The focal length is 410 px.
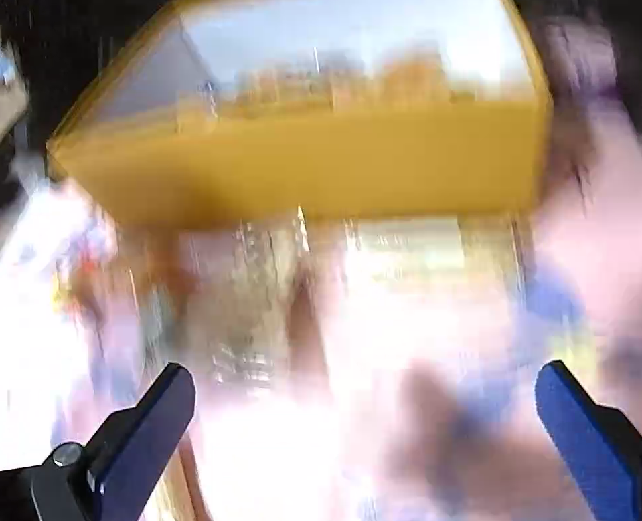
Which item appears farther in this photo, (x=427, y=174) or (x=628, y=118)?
(x=628, y=118)

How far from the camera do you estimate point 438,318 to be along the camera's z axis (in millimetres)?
225

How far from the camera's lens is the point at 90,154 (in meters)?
0.24

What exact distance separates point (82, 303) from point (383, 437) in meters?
0.27

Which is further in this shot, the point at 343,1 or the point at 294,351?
the point at 343,1

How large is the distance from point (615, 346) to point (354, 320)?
0.15 metres

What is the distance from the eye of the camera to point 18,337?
0.34 m

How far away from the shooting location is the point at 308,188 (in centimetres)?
23.5

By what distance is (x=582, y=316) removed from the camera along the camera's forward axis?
0.20m

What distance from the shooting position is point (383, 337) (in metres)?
0.23

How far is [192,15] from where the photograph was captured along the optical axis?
36.5cm

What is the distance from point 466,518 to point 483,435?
4.5 cm

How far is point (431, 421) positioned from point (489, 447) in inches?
1.33

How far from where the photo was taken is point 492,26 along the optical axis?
0.31m

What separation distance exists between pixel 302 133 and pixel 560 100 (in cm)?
23.7

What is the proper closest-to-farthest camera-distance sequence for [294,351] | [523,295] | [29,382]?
1. [523,295]
2. [294,351]
3. [29,382]

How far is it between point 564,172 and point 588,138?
4.7 cm

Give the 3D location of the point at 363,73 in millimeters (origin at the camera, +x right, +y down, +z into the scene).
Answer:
(38, -185, 376)

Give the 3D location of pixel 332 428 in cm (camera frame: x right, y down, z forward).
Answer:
(0.5, 9.1, 21.0)

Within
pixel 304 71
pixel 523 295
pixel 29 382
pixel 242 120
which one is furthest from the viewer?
pixel 304 71

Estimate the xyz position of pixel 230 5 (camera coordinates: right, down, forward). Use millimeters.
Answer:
(-98, -254, 351)

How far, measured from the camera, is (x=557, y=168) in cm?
25.2

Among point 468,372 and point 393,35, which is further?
point 393,35
